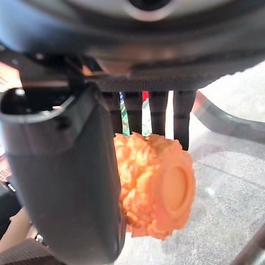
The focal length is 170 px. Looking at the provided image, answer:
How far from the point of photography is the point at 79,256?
6.0 cm

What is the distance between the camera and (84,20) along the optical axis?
0.043m

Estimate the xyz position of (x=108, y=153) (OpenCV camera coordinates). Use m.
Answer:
(-0.008, 0.008, 0.059)

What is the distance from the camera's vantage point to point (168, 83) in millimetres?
67

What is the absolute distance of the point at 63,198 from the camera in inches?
1.98

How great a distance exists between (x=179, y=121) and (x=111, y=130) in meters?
0.085

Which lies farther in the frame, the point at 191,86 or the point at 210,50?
the point at 191,86

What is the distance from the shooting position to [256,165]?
1.616ft

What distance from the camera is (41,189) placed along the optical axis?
0.158 ft

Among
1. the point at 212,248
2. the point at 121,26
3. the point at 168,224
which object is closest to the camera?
the point at 121,26

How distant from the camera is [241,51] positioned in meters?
0.049

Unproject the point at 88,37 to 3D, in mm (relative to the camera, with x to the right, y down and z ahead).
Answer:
(-11, -25, 45)

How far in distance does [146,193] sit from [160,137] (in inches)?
1.53

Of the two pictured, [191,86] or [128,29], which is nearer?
[128,29]

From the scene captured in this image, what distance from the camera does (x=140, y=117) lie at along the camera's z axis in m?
0.146

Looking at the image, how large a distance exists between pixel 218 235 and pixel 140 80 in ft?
1.755

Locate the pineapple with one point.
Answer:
(155, 191)
